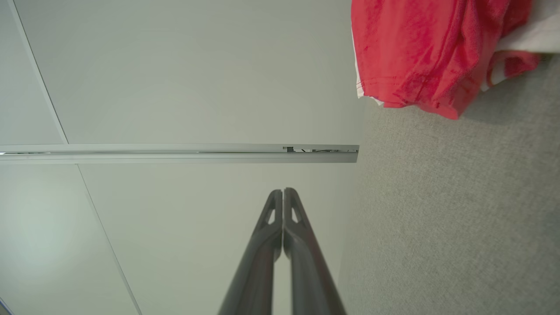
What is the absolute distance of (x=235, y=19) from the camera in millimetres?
602

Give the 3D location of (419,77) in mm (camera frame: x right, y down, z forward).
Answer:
(91, -64, 138)

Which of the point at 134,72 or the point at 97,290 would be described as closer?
the point at 134,72

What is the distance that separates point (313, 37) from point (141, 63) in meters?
0.522

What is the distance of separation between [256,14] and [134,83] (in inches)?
16.90

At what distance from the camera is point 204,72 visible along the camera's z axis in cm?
65.8

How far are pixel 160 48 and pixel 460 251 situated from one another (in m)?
0.808

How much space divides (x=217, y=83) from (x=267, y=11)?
24.8 centimetres

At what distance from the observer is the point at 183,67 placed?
651 mm

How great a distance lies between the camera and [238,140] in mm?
738

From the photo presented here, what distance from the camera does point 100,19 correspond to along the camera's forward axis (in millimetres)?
590

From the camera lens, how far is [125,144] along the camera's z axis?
0.747m

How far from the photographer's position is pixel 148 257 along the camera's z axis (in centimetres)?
94.5

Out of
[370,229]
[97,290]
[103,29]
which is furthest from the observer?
[97,290]

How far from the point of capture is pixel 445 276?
0.174 meters

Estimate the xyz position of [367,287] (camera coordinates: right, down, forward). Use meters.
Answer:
(0.142, 0.181, 0.344)

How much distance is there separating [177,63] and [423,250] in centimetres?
75.2

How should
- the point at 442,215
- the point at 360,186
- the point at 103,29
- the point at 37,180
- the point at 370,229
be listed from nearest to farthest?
the point at 442,215
the point at 370,229
the point at 360,186
the point at 103,29
the point at 37,180

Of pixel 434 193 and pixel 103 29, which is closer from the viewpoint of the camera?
pixel 434 193

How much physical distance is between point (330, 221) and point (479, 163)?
0.734m

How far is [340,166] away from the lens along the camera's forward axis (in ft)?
2.506

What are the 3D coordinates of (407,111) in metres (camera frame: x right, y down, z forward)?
(0.145, -0.072, 0.241)

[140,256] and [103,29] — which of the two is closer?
[103,29]
